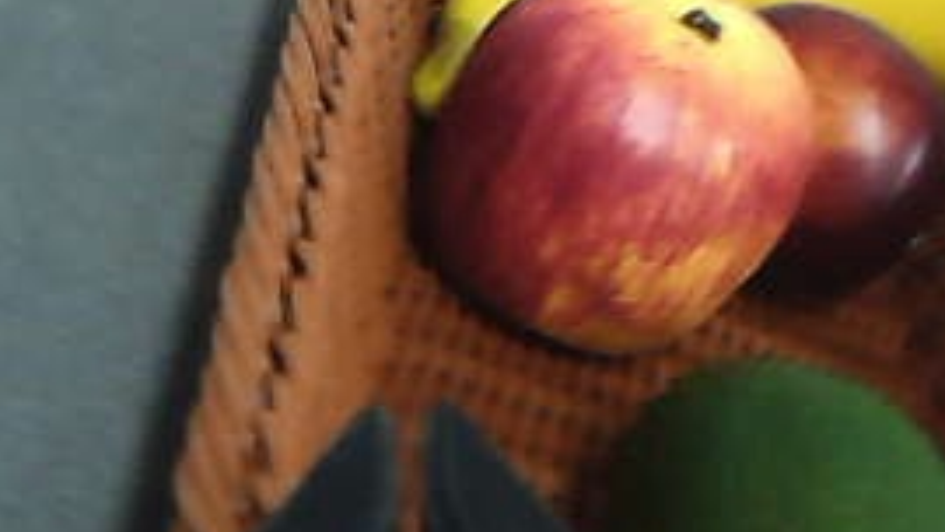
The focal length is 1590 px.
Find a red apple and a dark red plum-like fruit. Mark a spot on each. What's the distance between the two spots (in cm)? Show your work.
Red apple: pixel (621, 148), depth ≈ 28.4 cm
Dark red plum-like fruit: pixel (873, 141), depth ≈ 33.9 cm
Offset across the image ≈ 6.1 cm
Depth offset = 33.9 − 28.4 = 5.5 cm
Straight-line distance = √(offset across the image² + depth offset²) = √(6.1² + 5.5²) = 8.2 cm
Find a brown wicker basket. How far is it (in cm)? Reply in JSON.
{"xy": [320, 141], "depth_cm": 24.9}
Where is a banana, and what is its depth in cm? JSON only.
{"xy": [911, 5], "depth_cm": 38.2}
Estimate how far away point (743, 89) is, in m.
0.293
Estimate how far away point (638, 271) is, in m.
0.292
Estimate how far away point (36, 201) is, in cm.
31.0
